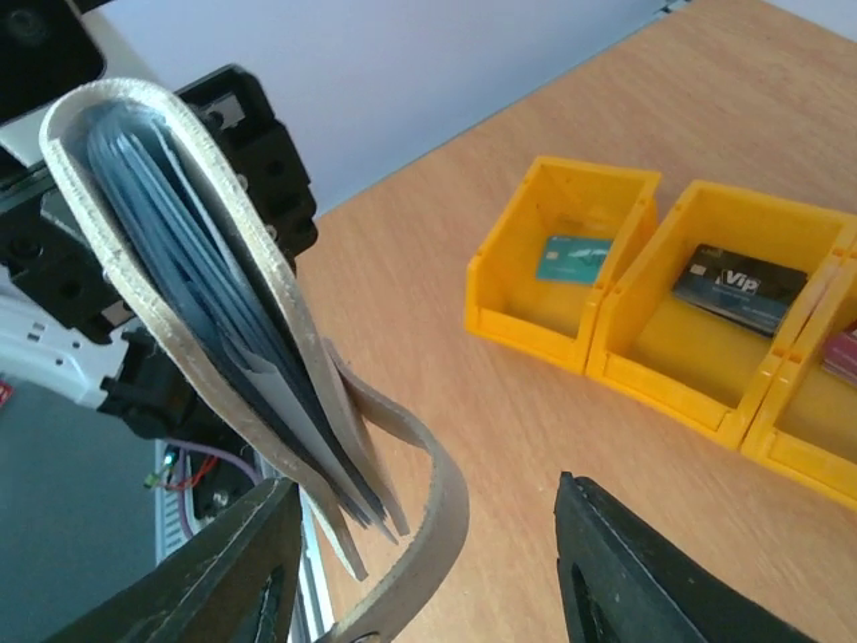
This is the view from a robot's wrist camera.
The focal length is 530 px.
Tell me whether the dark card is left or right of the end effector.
right
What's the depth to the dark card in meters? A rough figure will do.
0.43
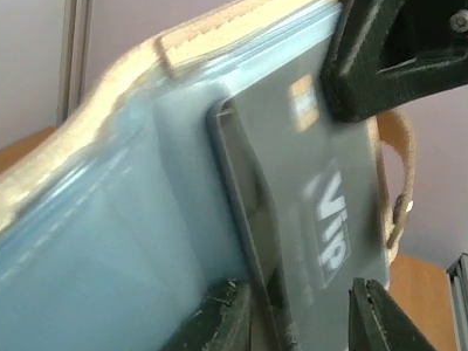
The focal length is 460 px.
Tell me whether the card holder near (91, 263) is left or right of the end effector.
left
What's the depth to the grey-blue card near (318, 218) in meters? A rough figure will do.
0.11
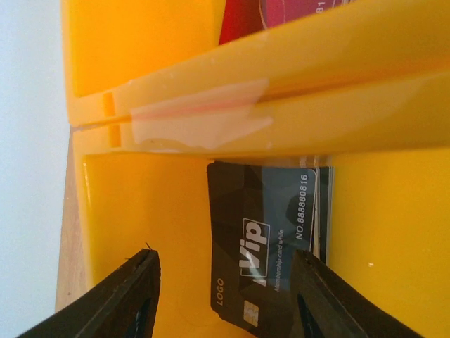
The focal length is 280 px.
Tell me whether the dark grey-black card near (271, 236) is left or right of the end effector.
right
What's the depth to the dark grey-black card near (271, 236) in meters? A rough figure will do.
0.12
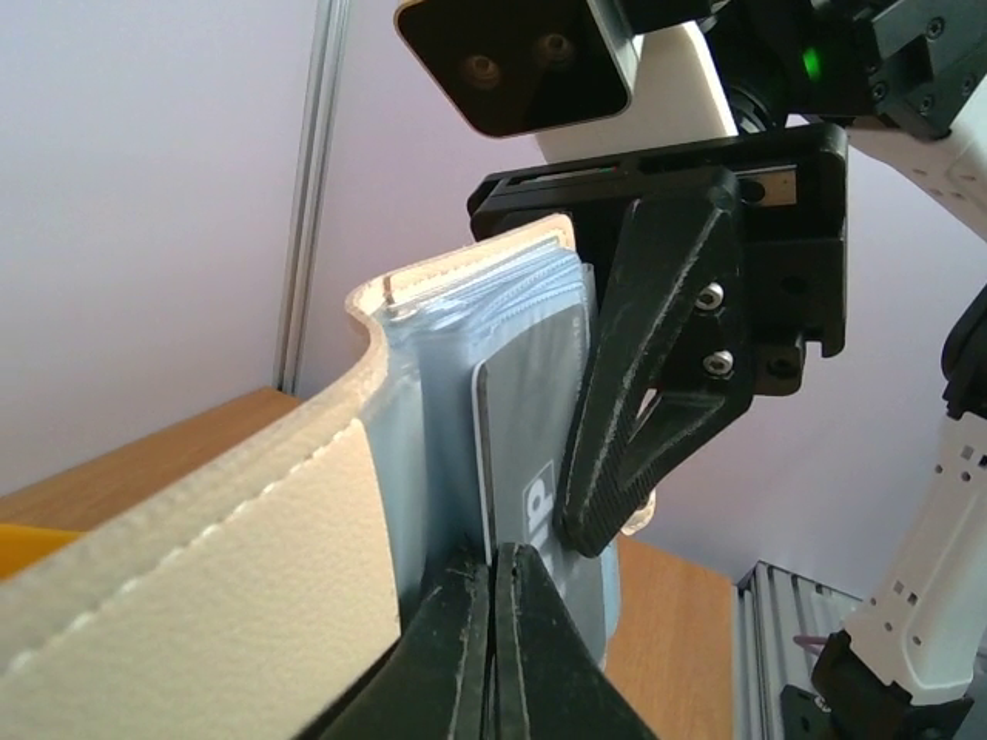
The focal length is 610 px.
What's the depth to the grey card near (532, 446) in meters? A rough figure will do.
0.10
